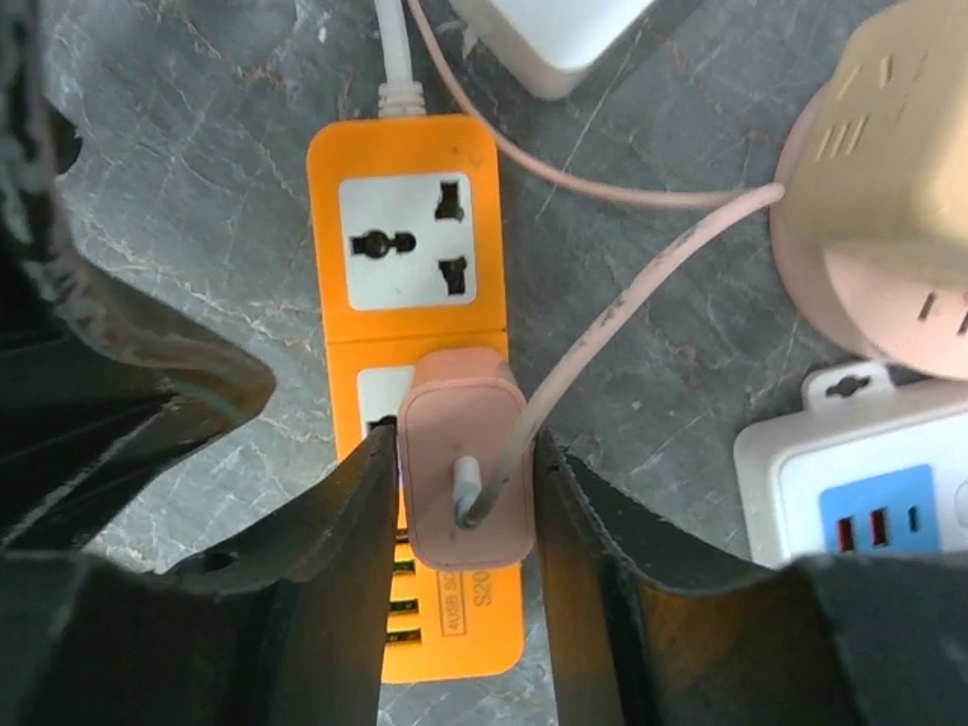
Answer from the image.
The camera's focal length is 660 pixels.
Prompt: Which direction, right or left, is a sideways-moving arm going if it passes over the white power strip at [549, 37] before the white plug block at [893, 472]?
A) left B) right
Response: B

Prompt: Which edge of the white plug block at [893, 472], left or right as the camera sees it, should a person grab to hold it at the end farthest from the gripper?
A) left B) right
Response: B

